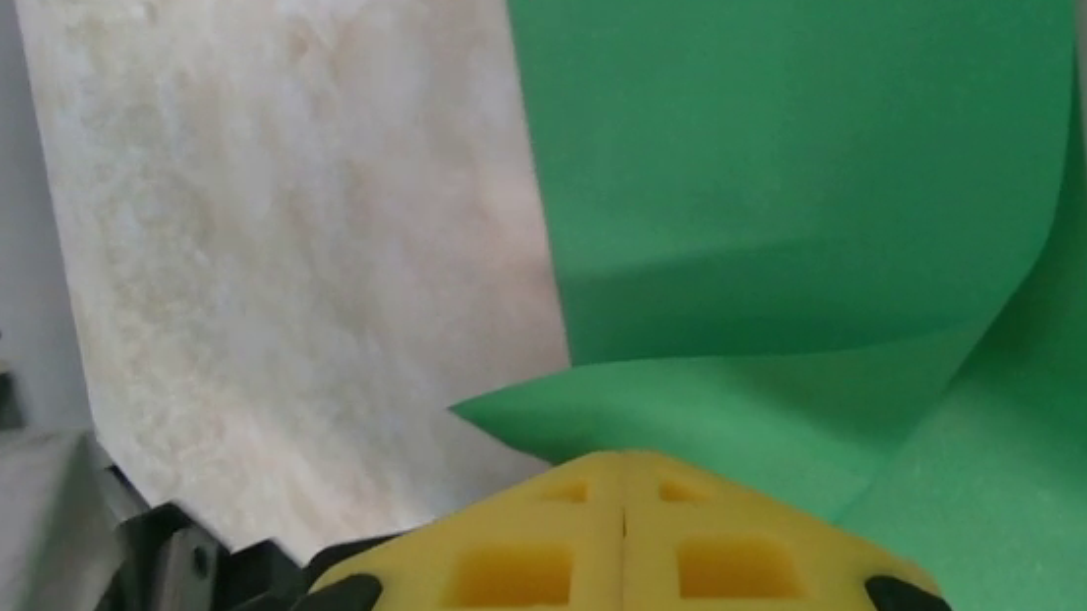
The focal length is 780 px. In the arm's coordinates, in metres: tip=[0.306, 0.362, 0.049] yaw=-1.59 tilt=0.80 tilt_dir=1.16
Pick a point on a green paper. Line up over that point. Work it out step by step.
Green paper: pixel (781, 34)
Where the gripper would land: (788, 398)
Gap right in the image: about -0.003 m
Gap up in the image: about 0.055 m
Image right, in the arm's axes = (cos(yaw), sin(yaw)) = (cos(-1.59), sin(-1.59)) = (-0.019, -1.000)
Image up, in the arm's axes = (-sin(yaw), cos(yaw)) = (1.000, -0.019)
Move = gap right * image right + gap up * image up = -0.003 * (-0.019, -1.000) + 0.055 * (1.000, -0.019) = (0.055, 0.002) m
Goal = tip + move = (0.306, 0.362) + (0.055, 0.002) = (0.361, 0.364) m
Distance to move = sqrt(0.055^2 + 0.002^2) = 0.055 m
Lined up before the move (within 0.02 m)? 0.055 >= 0.02, so no
